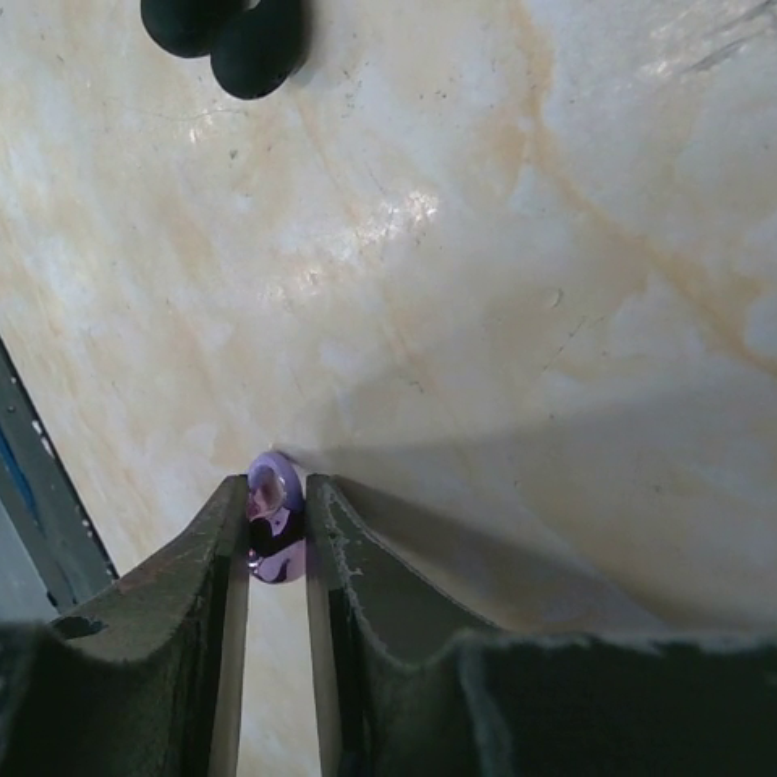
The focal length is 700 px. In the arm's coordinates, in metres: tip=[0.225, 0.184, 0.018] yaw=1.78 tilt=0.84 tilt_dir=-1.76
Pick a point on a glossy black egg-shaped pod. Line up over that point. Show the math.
Glossy black egg-shaped pod: pixel (261, 41)
Going straight down, the gripper lands at: (281, 489)
Offset right in the picture ~ 0.000 m
Offset up in the picture ~ 0.086 m
Picture right, in the arm's axes = (cos(yaw), sin(yaw)) = (cos(1.78), sin(1.78)) = (-0.208, 0.978)
Picture up, in the arm's axes = (-sin(yaw), cos(yaw)) = (-0.978, -0.208)
Move = offset right * picture right + offset up * picture up = 0.000 * (-0.208, 0.978) + 0.086 * (-0.978, -0.208) = (-0.084, -0.018) m
New position = tip + move = (0.225, 0.184) + (-0.084, -0.018) = (0.141, 0.166) m
Length of the move = sqrt((-0.084)**2 + (-0.018)**2) = 0.086 m
Lined up already (within 0.02 m)? 0.086 >= 0.02, so no
